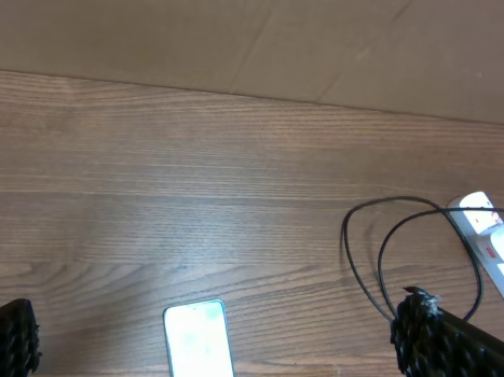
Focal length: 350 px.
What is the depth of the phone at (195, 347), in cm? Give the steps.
True size ~ 7.3 cm
Opposite edges: (169, 351), (227, 343)
Size in the image = sqrt((227 - 169)**2 + (351 - 343)**2) = 59 px
Depth = focal length * true size / size in the image = 350 * 7.3 / 59 = 43.3 cm
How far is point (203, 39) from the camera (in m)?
0.423
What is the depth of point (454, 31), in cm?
41.8
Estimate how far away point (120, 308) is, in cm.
42.4
